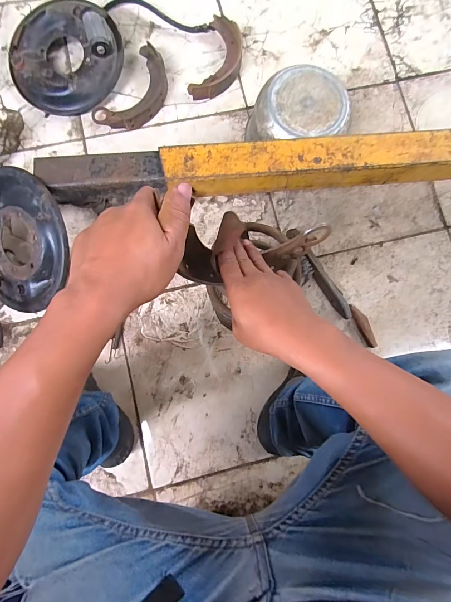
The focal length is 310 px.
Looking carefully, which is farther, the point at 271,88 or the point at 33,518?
the point at 271,88

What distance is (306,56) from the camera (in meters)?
0.788

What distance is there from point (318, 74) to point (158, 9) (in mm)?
465

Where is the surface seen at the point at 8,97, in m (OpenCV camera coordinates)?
(-0.517, -0.485, 0.747)

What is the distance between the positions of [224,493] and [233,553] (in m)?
0.360

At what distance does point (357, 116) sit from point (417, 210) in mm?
281

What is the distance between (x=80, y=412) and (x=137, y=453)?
0.229 meters

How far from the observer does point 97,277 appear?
0.748 feet

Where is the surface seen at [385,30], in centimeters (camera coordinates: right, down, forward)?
(41.1, -69.4, 80.6)

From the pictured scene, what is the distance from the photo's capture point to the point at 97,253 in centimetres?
23.8

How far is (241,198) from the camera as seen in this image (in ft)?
2.446

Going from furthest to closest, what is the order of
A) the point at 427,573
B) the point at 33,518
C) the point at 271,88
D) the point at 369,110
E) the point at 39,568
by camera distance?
the point at 369,110 → the point at 271,88 → the point at 427,573 → the point at 39,568 → the point at 33,518

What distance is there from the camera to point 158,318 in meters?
0.700

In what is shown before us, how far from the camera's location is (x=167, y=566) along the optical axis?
0.965ft

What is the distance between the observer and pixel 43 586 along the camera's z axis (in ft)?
0.776

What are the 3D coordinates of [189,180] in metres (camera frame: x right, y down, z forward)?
(-0.065, -0.218, 0.570)

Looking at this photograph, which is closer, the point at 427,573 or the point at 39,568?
the point at 39,568

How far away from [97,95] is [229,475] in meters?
0.901

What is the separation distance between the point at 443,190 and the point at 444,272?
20.3 centimetres

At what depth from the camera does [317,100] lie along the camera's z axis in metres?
0.645

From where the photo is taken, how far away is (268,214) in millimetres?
741

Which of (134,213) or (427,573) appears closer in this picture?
(134,213)

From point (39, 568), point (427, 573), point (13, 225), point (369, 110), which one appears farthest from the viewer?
point (369, 110)
